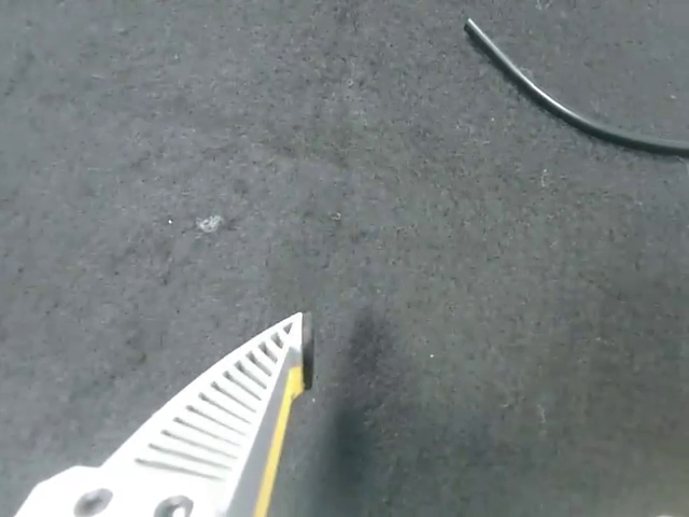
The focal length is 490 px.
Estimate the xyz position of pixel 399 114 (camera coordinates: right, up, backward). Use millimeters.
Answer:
(24, 50, -178)

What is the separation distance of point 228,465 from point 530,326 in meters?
0.10

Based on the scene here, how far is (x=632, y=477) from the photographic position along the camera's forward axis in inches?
5.15

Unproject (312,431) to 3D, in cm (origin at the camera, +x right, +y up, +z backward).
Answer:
(-0.6, -5.0, -13.8)

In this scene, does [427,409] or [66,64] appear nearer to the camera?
[427,409]

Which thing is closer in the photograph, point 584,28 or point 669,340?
point 669,340

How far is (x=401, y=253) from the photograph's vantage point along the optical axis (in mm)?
157

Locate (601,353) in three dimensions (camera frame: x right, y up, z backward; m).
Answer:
(0.078, -0.029, -0.143)

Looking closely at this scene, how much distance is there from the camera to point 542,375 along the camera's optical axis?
141mm

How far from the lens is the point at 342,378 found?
14.3 cm

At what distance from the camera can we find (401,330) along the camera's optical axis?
5.83 inches

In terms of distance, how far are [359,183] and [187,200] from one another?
0.194 ft

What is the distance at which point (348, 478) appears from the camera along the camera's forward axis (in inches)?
5.24

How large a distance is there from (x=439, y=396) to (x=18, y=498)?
4.76 inches

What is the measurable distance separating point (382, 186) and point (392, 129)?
0.02 metres

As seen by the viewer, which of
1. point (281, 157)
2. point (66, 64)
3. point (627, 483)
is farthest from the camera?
point (66, 64)

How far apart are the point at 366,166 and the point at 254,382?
92 millimetres

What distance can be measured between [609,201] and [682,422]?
0.227 feet

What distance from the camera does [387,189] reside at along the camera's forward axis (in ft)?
0.55

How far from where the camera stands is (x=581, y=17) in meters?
0.19

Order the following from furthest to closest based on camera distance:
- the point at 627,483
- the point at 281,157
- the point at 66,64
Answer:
the point at 66,64, the point at 281,157, the point at 627,483

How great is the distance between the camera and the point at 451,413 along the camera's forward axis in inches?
5.45

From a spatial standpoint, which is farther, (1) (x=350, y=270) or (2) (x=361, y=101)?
(2) (x=361, y=101)
